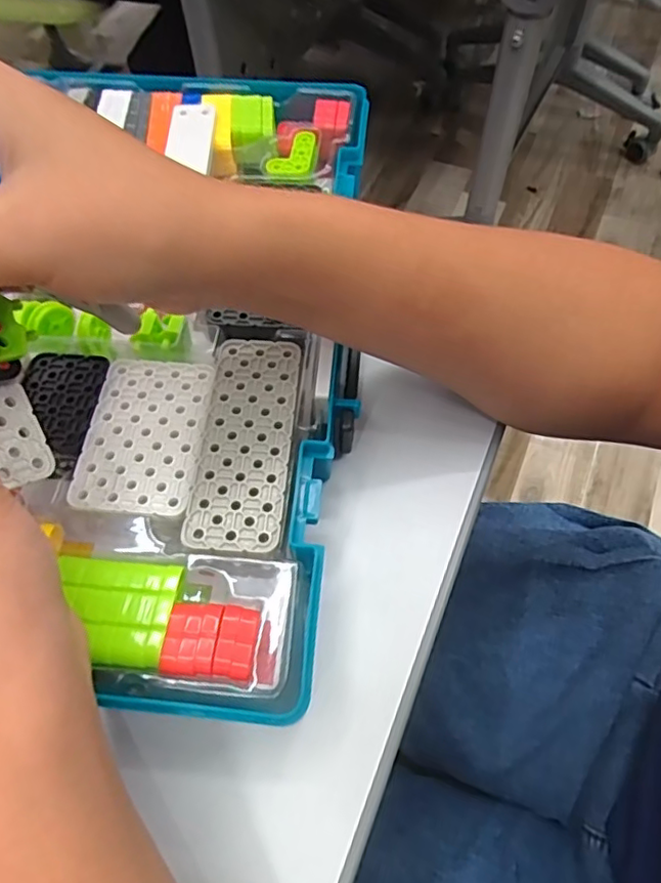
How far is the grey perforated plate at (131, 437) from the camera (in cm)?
26.0
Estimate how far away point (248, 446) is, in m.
0.25
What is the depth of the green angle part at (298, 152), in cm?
34.1
